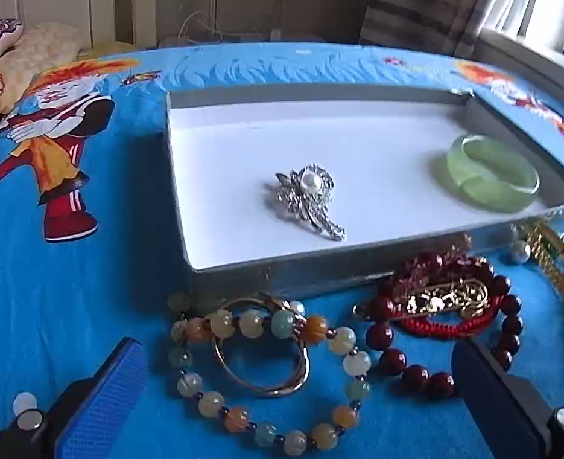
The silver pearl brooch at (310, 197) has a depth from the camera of 0.203 m.
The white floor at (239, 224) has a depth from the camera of 0.194 m.
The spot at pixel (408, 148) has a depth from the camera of 0.272 m.
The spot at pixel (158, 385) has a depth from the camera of 0.130 m.
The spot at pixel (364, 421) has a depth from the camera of 0.126 m.
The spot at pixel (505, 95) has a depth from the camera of 0.448 m.
